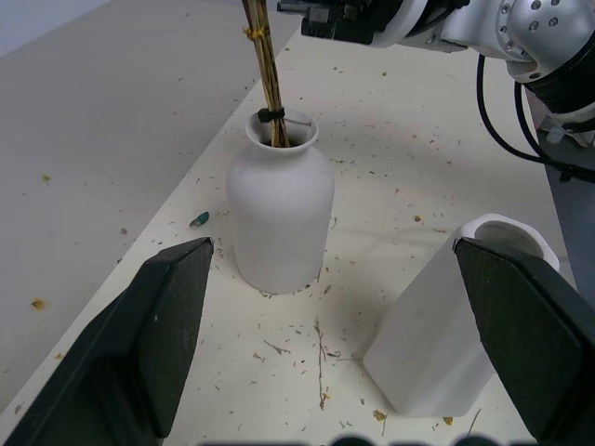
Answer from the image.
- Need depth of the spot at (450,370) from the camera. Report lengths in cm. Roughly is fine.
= 19
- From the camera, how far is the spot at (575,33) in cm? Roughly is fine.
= 23
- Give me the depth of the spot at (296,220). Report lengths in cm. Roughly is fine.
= 24
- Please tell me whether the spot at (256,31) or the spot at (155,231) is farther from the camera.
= spot at (155,231)
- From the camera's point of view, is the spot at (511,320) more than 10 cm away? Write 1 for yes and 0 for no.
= 0
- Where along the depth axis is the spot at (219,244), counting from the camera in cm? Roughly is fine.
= 33
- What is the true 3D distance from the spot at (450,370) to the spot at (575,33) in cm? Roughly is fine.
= 22
